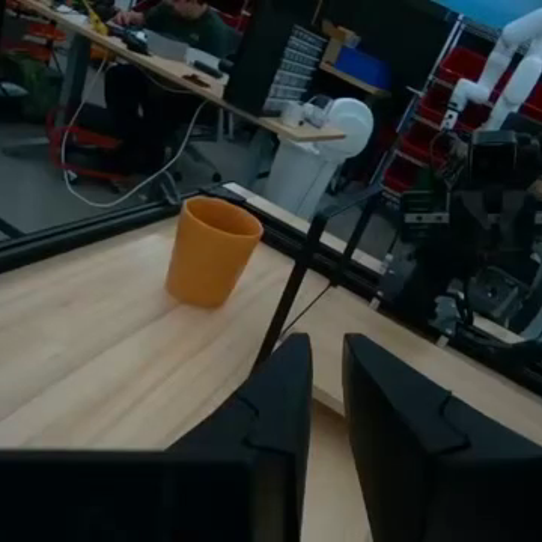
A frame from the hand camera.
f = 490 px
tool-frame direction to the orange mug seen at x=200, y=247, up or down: down
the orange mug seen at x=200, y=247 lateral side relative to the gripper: left
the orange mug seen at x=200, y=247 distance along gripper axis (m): 0.377
